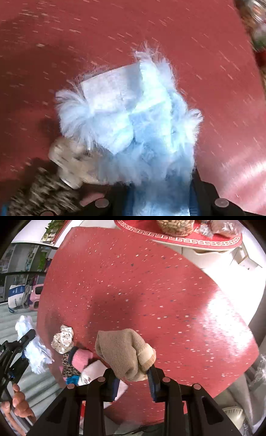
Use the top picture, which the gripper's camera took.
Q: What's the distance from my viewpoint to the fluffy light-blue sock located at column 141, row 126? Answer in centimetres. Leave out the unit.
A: 10
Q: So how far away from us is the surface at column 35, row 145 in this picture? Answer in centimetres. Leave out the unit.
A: 22
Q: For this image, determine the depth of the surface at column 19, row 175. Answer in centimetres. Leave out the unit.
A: 21
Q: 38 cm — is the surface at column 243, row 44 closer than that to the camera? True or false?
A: true
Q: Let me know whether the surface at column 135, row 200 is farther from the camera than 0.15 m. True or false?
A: false
